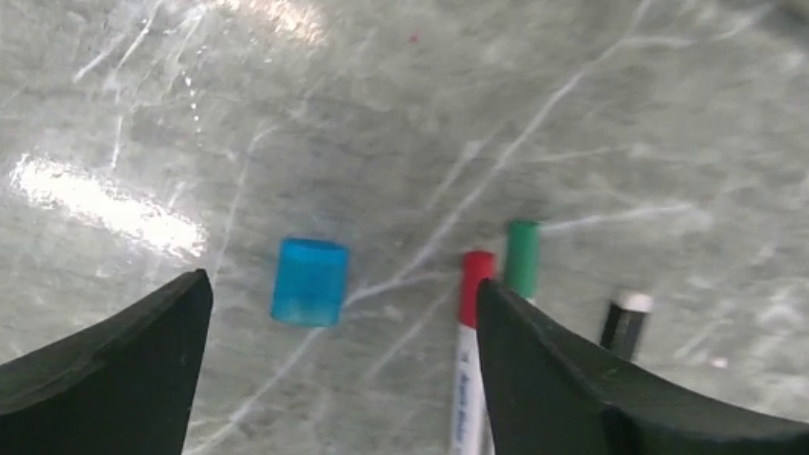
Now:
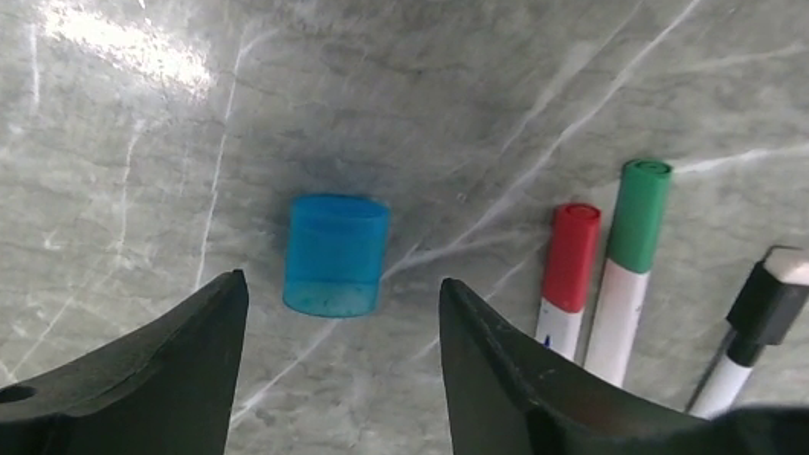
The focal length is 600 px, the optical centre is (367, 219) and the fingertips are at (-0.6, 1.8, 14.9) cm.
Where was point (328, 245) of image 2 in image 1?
[306, 270]
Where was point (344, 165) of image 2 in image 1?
[317, 219]
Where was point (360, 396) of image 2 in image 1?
[324, 412]
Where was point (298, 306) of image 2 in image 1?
[281, 317]
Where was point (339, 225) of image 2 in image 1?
[314, 255]
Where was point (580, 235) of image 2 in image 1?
[483, 274]
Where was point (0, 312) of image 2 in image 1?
[51, 329]
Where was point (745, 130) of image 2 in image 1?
[585, 202]
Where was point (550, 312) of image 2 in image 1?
[467, 335]
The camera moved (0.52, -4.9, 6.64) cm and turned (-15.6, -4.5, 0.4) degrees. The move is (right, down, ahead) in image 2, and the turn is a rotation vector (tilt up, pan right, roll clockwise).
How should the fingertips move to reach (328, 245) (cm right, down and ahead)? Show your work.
Match in image 1: (306, 270)
Lens distortion: small
With the camera's turn undone = (306, 270) rotated by (15.6, 4.5, -0.4) degrees = (353, 106)
Disparity in y = 106 - 245 = -139 px
Pixels from centre = 106 - 219 = -113 px
Depth = (focal length · move down - pixels from centre · move ahead) / disparity = (600 · (-4.9) - (-113) · 6.64) / (-139) = (-2940 - (-750.32)) / (-139) = -2189.68 / (-139) = 15.8 cm
Right of the camera = (x - centre x) · depth / focal length = (328 - 367) · 15.8 / 600 = -1.0 cm
Down from the camera = (y - centre y) · depth / focal length = (245 - 219) · 15.8 / 600 = 0.7 cm
From the fingertips = (right, down, depth) - fingertips = (-1.0, 0.7, 15.8) - (-0.6, 1.8, 14.9) = (-0.4, -1.1, 0.9) cm
Between the fingers? maybe
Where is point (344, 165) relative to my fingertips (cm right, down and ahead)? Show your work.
Match in image 1: (317, 219)
Lens distortion: small
With the camera's turn undone = (317, 219) rotated by (15.6, 4.5, -0.4) degrees = (363, 52)
Disparity in y = 52 - 165 = -113 px
Pixels from centre = 52 - 219 = -167 px
Depth = (focal length · move down - pixels from centre · move ahead) / disparity = (600 · (-4.9) - (-167) · 6.64) / (-113) = (-2940 - (-1108.88)) / (-113) = -1831.12 / (-113) = 16.2 cm
Right of the camera = (x - centre x) · depth / focal length = (344 - 367) · 16.2 / 600 = -0.6 cm
Down from the camera = (y - centre y) · depth / focal length = (165 - 219) · 16.2 / 600 = -1.5 cm
From the fingertips = (right, down, depth) - fingertips = (-0.6, -1.5, 16.2) - (-0.6, 1.8, 14.9) = (0.0, -3.3, 1.3) cm
Between the fingers? no
